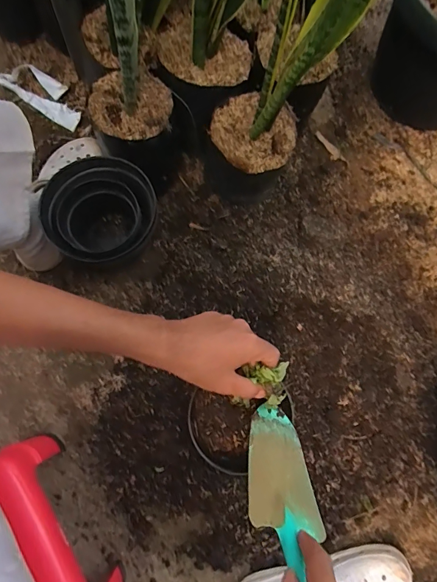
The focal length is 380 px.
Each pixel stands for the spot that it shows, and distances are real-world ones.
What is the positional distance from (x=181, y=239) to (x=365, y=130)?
1.563ft

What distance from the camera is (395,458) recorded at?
0.651m

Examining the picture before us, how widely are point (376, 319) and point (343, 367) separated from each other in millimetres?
100

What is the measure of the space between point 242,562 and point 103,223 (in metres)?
0.597

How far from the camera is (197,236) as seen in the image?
734mm

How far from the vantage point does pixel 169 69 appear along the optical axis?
2.005 ft

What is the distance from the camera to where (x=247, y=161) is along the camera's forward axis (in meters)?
0.614

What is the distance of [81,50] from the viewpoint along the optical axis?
73.2 centimetres

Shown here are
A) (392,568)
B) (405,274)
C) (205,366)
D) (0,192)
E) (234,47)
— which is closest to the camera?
(205,366)

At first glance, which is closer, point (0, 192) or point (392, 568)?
point (0, 192)

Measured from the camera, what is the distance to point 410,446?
65.6 centimetres

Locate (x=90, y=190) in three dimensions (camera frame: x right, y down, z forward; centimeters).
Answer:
(-20.4, -16.1, 60.4)

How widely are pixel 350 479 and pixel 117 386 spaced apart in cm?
41.9

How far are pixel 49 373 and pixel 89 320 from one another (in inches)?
15.89

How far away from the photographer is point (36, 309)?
0.324 m

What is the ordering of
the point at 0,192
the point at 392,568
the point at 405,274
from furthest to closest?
the point at 405,274, the point at 392,568, the point at 0,192

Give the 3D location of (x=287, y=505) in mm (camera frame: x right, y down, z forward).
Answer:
(67, 205, 373)

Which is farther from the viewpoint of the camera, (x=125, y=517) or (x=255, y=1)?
(x=255, y=1)

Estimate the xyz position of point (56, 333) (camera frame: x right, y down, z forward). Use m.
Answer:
(-0.137, 0.036, 0.330)

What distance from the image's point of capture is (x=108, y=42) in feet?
2.121

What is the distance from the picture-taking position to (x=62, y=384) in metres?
0.675

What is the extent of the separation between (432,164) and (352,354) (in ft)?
1.574
